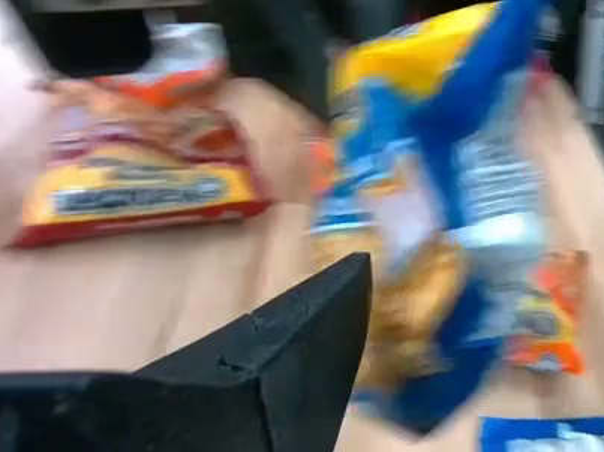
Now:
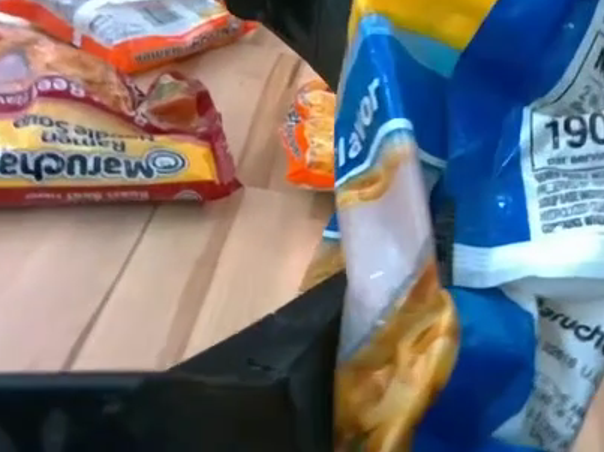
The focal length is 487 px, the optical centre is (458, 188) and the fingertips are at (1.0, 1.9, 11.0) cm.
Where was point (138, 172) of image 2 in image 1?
[189, 199]
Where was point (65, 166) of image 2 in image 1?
[128, 199]
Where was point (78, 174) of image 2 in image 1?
[140, 204]
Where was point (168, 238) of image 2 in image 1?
[217, 254]
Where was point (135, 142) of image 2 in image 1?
[183, 173]
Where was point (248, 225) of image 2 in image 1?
[283, 236]
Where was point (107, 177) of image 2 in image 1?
[163, 205]
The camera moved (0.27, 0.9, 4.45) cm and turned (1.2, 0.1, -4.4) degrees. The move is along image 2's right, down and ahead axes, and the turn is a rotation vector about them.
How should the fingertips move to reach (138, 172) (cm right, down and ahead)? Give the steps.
In image 1: (189, 199)
Lens distortion: small
Corrected for the turn = (189, 199) rotated by (-1.2, -0.1, 4.4) degrees = (187, 188)
Parallax in x = 187 − 138 = 49 px
Pixels from centre = 187 − 458 = -271 px
Depth = (focal length × move right − pixels from centre × move ahead) ÷ parallax = (487 × 0.27 − (-271) × 4.45) ÷ 49 = (131.49 − (-1205.95)) ÷ 49 = 1337.44 ÷ 49 = 27.3 cm
Right of the camera ≈ -18.1 cm
Down from the camera ≈ -0.9 cm
Offset = (right, down, depth) − fingertips = (-18.1, -0.9, 27.3) − (1.0, 1.9, 11.0) = (-19.1, -2.8, 16.3) cm
Would the fingertips close on that exact spot? no
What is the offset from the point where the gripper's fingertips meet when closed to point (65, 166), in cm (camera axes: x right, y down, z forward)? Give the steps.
In image 1: (128, 199)
Lens distortion: small
Corrected for the turn = (128, 199) rotated by (-1.2, -0.1, 4.4) degrees = (126, 184)
Parallax in x = 126 − 65 = 61 px
Pixels from centre = 126 − 458 = -332 px
Depth = (focal length × move right − pixels from centre × move ahead) ÷ parallax = (487 × 0.27 − (-332) × 4.45) ÷ 61 = (131.49 − (-1477.4)) ÷ 61 = 1608.89 ÷ 61 = 26.4 cm
Right of the camera ≈ -21.6 cm
Down from the camera ≈ -1.2 cm
Offset = (right, down, depth) − fingertips = (-21.6, -1.2, 26.4) − (1.0, 1.9, 11.0) = (-22.6, -3.1, 15.4) cm
Would the fingertips close on that exact spot? no
